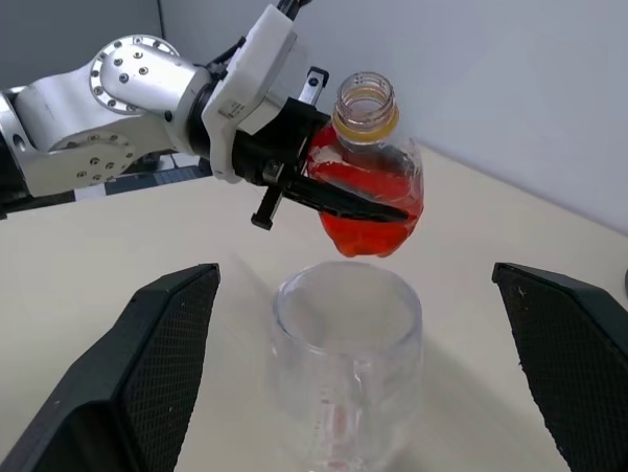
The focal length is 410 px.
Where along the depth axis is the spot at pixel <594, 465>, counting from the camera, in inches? ~2.7 in.
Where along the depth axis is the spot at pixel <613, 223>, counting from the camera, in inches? ~23.3 in.
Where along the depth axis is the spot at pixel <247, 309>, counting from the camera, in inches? ~16.6 in.
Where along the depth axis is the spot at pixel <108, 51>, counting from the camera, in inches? ~9.6 in.
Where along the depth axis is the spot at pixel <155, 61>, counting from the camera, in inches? ~9.6 in.
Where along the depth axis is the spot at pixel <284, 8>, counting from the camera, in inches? ~8.5 in.
